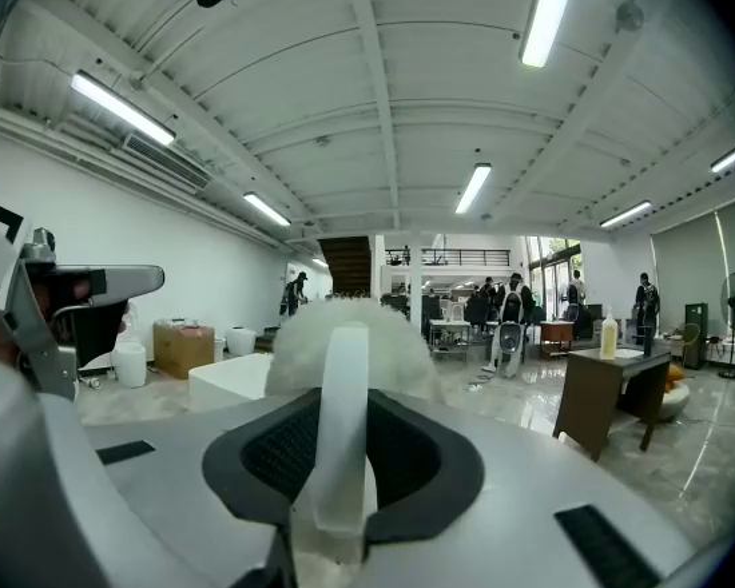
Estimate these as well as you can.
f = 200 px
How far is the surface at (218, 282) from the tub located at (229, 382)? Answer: 10.2ft
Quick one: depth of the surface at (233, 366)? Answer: 4.0ft
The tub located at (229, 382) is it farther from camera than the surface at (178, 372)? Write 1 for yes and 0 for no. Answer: 0
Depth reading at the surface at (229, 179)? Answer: 7.5ft
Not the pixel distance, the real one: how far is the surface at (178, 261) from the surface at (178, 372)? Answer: 5.7ft
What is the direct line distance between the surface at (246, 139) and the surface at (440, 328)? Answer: 13.6ft
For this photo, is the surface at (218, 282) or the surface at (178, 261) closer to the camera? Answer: The surface at (178, 261)
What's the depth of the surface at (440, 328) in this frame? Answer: 12.3ft
